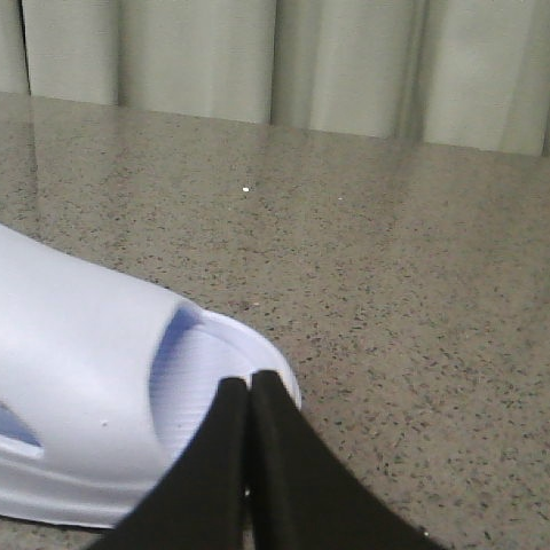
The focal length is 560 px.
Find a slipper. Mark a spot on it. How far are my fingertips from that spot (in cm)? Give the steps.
Where the fingertips would meet: pixel (253, 415), depth ≈ 11.7 cm
Slipper: pixel (52, 378), depth ≈ 15.7 cm
Forward = object depth - fingertip depth = 15.7 - 11.7 = 4.0 cm
Right of the fingertips ≈ -5.6 cm
Down from the fingertips ≈ 0.0 cm
Distance = sqrt(forward^2 + right^2 + down^2) = sqrt(4.0^2 + (-5.6)^2 + 0.0^2) = 6.9 cm
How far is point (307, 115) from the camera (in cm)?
60.6
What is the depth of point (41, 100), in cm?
59.3
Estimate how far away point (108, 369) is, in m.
0.163
